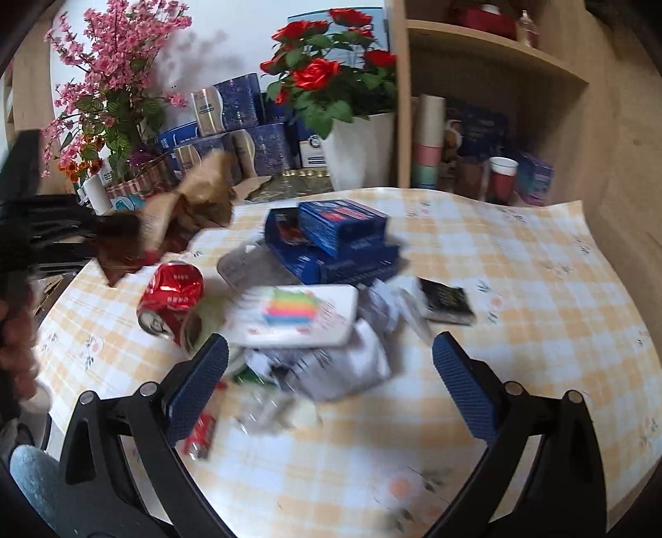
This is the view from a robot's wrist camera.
### Is it the rainbow logo at (298, 319) or the spot at (449, 300) that's closer to the camera? Answer in a sentence.
It looks like the rainbow logo is nearer.

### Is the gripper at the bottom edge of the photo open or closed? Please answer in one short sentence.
The gripper is open.

### Please report the distance between the lens and the spot at (329, 127). Tell me briefly.
Maybe 36.5 centimetres.

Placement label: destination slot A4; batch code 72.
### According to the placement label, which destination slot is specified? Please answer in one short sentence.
The specified destination slot is A4.

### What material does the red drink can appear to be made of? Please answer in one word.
Metal

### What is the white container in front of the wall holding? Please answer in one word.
Flowers

### Which one is more distant from the lens: the spot at (215, 138) or the small red wrapper at (201, 435)? Answer in a sentence.
The spot at (215, 138), it's more distant.

